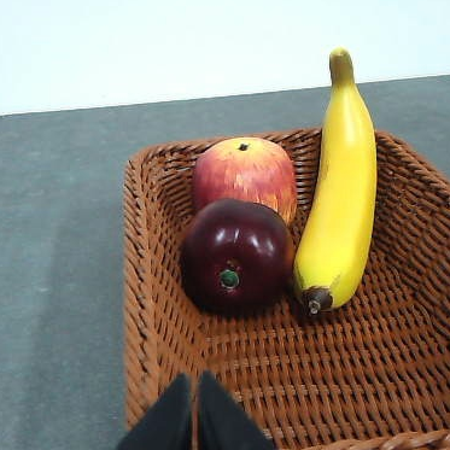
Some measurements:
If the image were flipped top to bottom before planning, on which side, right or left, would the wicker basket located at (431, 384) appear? Right.
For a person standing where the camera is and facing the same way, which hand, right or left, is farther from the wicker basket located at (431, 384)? Left.
